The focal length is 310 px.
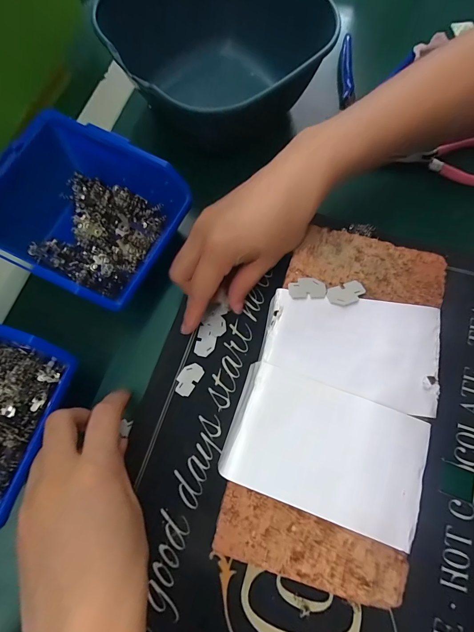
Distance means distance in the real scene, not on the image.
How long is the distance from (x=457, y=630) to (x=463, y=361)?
0.594ft

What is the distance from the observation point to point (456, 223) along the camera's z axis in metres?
0.29

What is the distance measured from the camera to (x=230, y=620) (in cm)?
20.3

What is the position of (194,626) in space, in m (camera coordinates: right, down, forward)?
(-0.028, 0.205, 0.203)

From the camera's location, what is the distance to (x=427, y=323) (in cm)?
21.0

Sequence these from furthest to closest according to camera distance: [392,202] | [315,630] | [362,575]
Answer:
[392,202]
[315,630]
[362,575]

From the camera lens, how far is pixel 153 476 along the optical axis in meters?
0.23

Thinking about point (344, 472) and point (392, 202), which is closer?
point (344, 472)

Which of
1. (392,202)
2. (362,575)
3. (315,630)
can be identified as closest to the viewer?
(362,575)

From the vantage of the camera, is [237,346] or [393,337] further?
[237,346]

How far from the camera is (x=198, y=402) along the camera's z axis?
24.0 cm

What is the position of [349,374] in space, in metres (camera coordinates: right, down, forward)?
(0.074, 0.038, 0.201)

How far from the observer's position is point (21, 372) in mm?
226

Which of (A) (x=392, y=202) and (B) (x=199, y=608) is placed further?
(A) (x=392, y=202)

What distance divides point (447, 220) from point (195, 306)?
0.26 m

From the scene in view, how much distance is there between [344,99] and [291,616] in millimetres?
453

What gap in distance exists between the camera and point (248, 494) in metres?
0.18

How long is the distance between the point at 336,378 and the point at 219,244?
115 millimetres

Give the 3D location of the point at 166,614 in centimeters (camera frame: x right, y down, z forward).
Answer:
(-4.7, 19.9, 20.4)

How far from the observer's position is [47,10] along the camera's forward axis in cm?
33.0

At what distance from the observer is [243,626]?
203 mm

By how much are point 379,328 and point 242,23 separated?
0.32 meters
